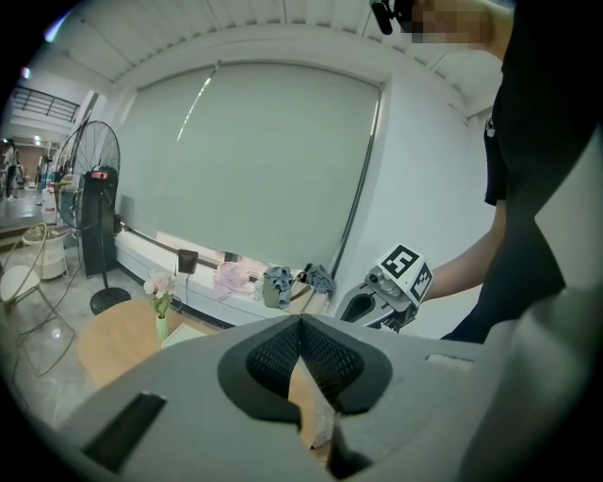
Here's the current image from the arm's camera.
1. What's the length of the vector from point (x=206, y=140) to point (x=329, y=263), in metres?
1.564 meters.
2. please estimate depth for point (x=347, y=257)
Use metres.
1.038 meters.
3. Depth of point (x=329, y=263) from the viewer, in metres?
1.208 meters.
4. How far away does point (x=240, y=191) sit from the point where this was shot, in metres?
1.081 meters.
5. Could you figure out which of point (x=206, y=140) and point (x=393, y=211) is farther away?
Point (x=206, y=140).
